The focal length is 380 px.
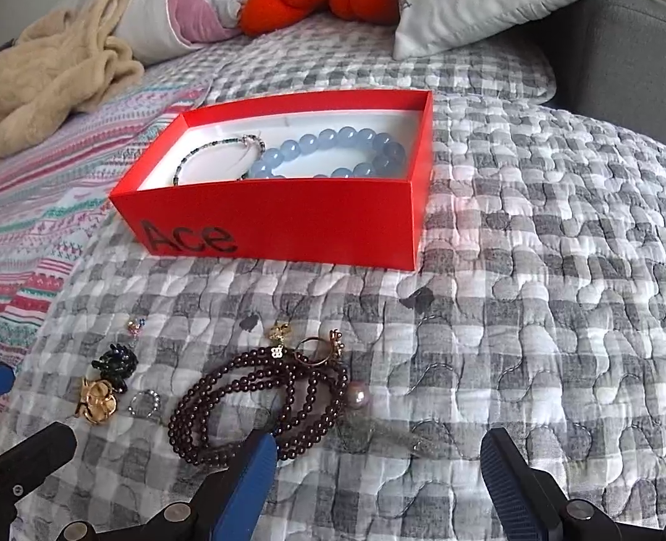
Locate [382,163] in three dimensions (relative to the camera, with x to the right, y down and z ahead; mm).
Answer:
(23, -53, 181)

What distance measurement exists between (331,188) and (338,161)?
4.9 centimetres

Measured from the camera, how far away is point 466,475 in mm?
121

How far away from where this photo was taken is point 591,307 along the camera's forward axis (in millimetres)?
157

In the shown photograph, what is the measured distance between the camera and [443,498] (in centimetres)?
11.8

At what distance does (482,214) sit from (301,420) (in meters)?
0.15

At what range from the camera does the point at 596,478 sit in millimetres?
106

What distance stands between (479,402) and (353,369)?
0.06 metres

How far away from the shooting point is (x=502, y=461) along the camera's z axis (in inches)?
3.30

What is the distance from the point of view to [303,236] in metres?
0.19

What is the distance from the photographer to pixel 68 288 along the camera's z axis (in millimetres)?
257

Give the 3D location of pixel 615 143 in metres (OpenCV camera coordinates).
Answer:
(0.222, -0.117, 0.235)

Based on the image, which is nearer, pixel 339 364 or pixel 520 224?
pixel 339 364

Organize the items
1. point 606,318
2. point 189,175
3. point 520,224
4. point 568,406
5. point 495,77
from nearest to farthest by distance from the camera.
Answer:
point 568,406 < point 606,318 < point 520,224 < point 189,175 < point 495,77

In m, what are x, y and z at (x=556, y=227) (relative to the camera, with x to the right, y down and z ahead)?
(0.127, -0.030, 0.192)

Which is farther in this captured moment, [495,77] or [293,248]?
[495,77]

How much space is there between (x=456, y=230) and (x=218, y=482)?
174 mm

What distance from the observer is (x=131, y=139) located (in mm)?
503

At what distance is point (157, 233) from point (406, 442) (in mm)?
188

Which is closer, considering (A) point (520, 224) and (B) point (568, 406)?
(B) point (568, 406)

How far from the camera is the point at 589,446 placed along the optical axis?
0.380ft

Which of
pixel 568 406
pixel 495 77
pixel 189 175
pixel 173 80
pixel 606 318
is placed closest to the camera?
pixel 568 406

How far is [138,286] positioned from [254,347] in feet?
0.35
